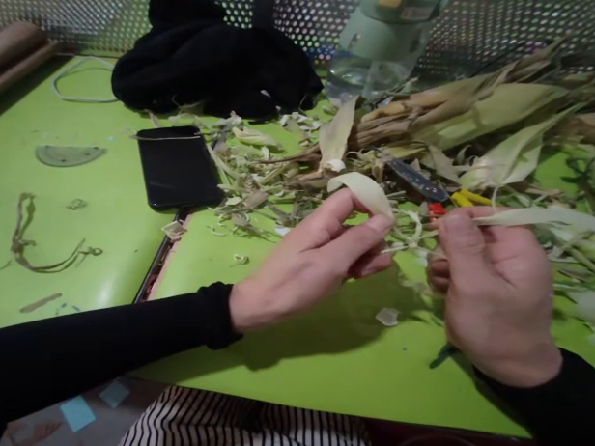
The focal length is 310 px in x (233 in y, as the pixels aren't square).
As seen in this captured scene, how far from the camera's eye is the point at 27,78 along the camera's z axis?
435 mm

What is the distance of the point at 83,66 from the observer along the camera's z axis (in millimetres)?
477

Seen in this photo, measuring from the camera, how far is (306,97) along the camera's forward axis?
1.602 ft

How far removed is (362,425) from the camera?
1.599 feet

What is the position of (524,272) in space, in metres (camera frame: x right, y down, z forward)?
(0.120, 0.038, 0.186)

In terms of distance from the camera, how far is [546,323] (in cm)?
18.2

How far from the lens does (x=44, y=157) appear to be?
0.341 m

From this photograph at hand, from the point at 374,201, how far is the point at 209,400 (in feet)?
1.546

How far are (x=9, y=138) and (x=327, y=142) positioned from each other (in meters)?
0.403

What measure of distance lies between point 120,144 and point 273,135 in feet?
0.645

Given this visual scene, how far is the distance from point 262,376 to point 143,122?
1.404 feet

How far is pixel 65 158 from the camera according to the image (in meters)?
0.345

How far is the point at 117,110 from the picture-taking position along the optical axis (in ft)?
1.388

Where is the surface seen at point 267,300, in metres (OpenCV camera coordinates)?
(-0.018, 0.060, 0.173)

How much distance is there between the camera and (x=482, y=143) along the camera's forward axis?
0.451 m

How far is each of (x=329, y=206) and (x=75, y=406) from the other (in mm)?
1142

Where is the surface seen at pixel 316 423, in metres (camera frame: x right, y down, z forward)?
(0.029, 0.404, 0.433)
